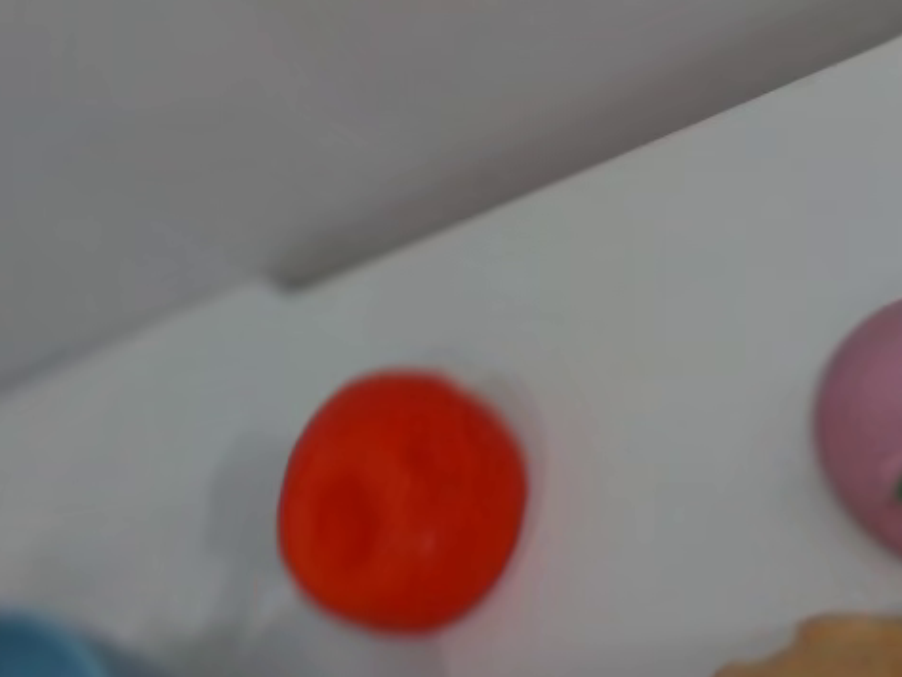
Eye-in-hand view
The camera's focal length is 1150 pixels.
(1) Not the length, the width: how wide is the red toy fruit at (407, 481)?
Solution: ~8.0 centimetres.
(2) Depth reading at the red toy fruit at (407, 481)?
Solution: ~36.4 centimetres.
